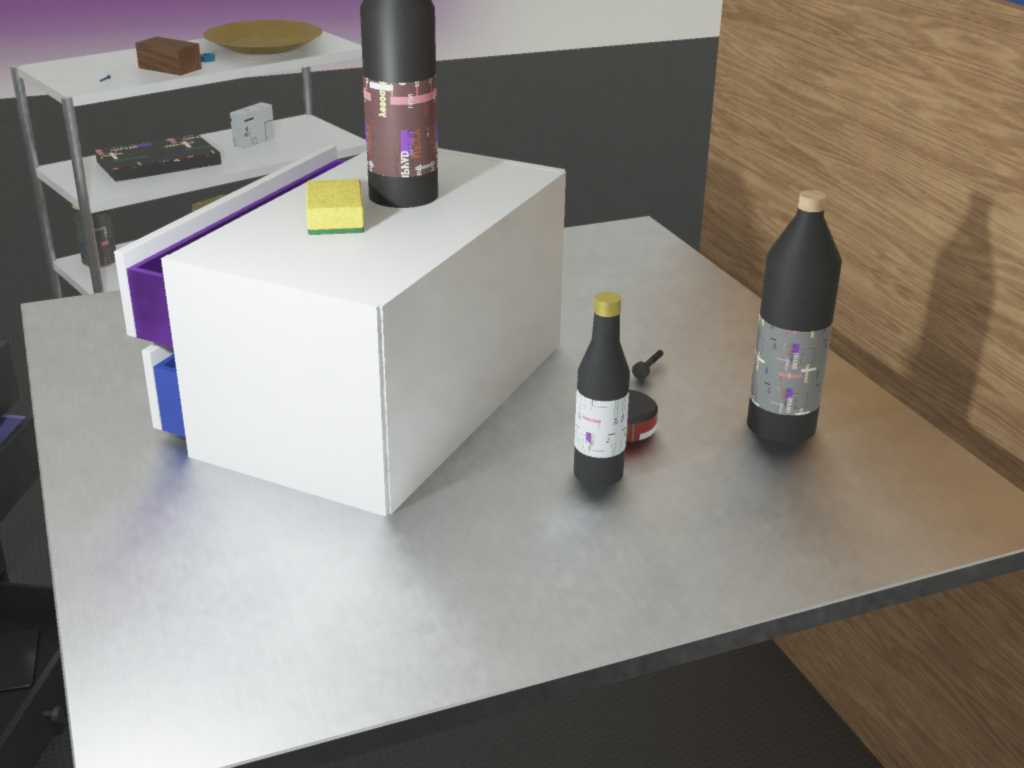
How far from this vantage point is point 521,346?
1629mm

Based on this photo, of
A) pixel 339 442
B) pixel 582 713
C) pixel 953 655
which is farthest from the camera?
pixel 582 713

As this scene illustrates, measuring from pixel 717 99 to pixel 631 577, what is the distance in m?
1.140

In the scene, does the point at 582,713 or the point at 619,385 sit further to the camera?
the point at 582,713

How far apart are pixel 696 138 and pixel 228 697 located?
165.27 inches

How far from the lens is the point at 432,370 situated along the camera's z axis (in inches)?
55.12

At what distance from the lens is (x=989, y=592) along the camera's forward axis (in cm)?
170.6

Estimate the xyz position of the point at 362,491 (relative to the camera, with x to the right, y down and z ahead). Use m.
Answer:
(-0.169, 0.121, 1.381)

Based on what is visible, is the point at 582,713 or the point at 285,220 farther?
the point at 582,713

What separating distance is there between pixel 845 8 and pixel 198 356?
106.1 cm

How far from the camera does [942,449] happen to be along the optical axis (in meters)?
1.522

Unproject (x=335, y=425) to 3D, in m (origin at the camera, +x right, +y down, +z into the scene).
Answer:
(-0.196, 0.046, 1.355)

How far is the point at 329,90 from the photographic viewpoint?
5549 mm

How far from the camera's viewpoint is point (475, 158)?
1677mm

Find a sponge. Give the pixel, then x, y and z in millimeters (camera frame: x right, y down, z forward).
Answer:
(334,207), at (-206, -204, 1416)

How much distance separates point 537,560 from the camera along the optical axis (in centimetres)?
131.4

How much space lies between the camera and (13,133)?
4940 millimetres

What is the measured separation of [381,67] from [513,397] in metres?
0.461
